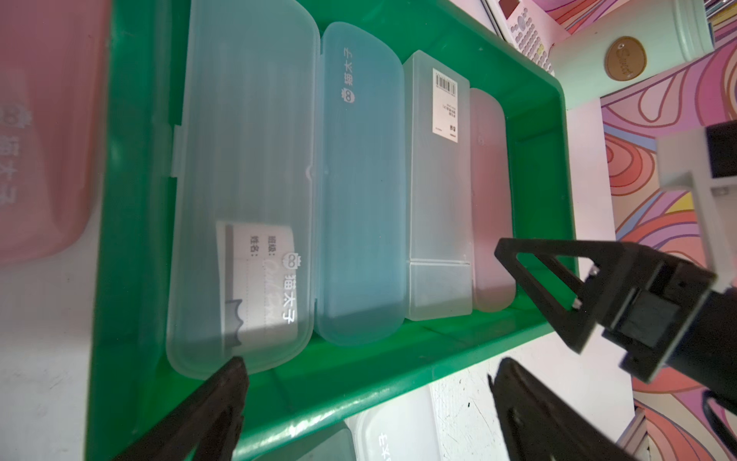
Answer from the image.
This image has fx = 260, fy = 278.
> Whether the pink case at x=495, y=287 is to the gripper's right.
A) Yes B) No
A) Yes
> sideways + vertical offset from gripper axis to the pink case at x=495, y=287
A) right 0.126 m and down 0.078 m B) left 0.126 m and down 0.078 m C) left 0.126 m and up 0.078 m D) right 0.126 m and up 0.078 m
A) right 0.126 m and down 0.078 m
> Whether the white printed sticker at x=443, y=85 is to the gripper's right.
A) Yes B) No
A) Yes
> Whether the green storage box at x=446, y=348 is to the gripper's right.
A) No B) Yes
B) Yes
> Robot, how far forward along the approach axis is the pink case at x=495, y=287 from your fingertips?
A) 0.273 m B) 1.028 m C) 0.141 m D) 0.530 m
C) 0.141 m
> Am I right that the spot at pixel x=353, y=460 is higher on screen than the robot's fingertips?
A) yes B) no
B) no
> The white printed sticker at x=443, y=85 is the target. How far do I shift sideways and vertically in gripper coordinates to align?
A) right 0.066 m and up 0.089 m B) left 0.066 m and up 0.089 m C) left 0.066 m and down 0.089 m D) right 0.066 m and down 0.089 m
A) right 0.066 m and up 0.089 m
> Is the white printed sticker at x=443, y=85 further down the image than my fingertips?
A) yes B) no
B) no
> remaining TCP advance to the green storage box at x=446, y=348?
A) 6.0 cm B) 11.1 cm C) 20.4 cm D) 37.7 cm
A) 6.0 cm
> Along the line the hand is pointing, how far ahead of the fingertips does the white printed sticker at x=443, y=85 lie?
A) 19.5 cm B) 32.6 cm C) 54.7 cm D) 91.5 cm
A) 19.5 cm
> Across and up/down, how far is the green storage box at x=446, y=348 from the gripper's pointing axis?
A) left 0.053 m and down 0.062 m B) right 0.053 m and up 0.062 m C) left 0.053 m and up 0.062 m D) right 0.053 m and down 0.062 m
D) right 0.053 m and down 0.062 m
